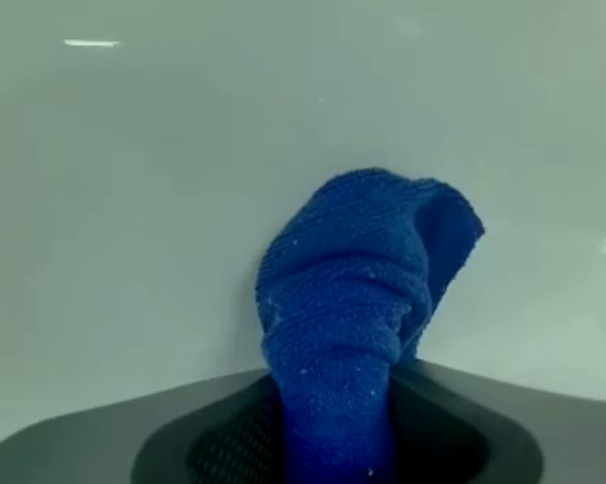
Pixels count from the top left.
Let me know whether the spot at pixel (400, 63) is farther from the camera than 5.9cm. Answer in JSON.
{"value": true}
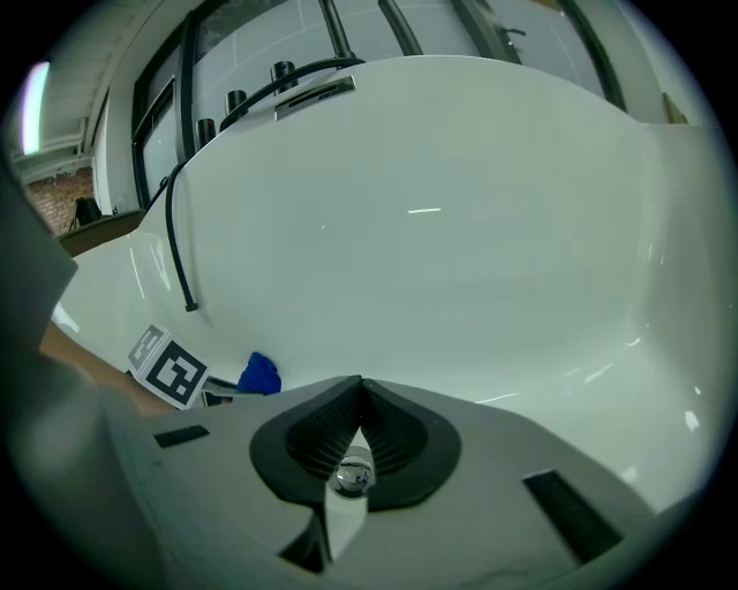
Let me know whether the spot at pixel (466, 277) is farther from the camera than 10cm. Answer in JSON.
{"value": true}
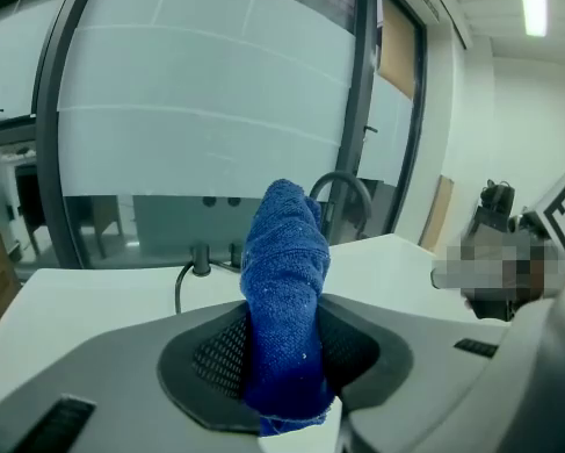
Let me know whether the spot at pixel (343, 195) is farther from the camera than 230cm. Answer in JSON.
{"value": false}
